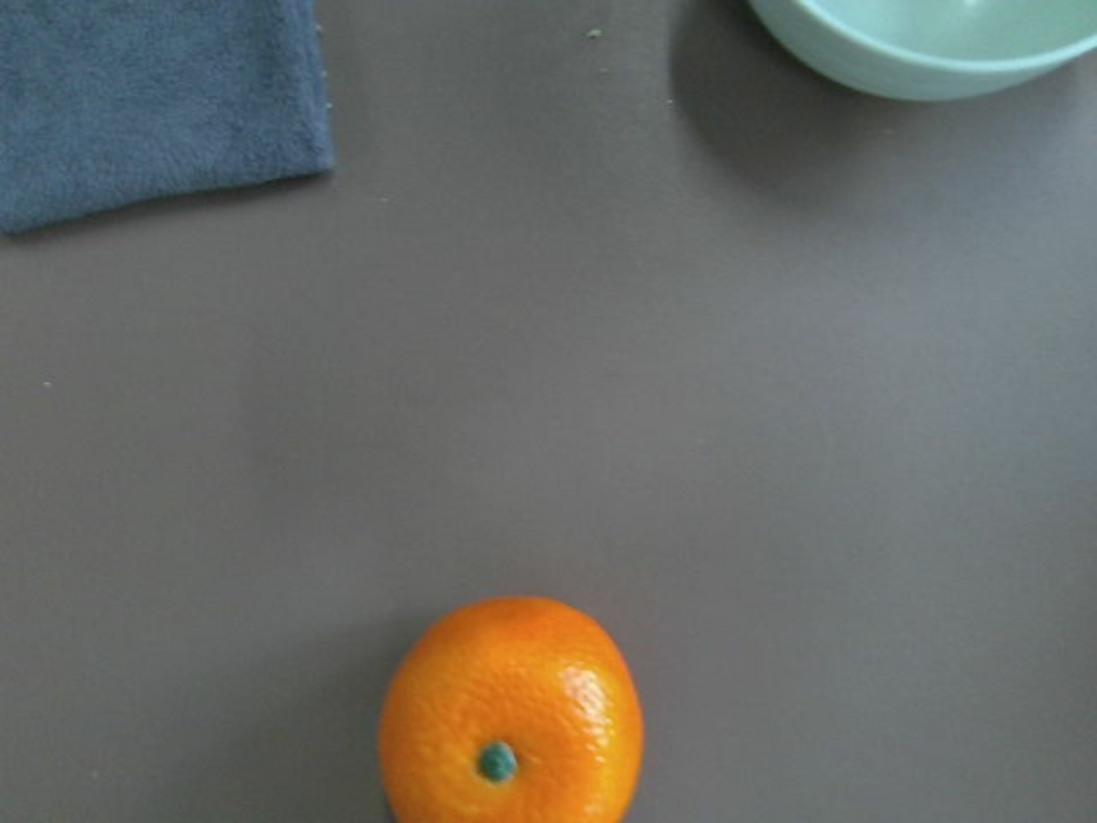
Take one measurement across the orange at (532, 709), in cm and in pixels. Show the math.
Actual span ≈ 6.9 cm
Edges: (383, 709), (640, 709)
Apparent span = 640 − 383 = 257 px
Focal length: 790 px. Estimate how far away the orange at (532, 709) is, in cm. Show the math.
Distance from the camera = focal length × actual span / apparent span = 790 × 6.9 / 257 = 21.2 cm
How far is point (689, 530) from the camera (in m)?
0.26
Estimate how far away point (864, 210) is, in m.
0.27
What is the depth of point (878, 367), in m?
0.26
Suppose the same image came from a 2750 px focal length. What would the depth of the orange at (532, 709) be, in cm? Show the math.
Distance from the camera = focal length × actual span / apparent span = 2750 × 6.9 / 257 = 73.8 cm
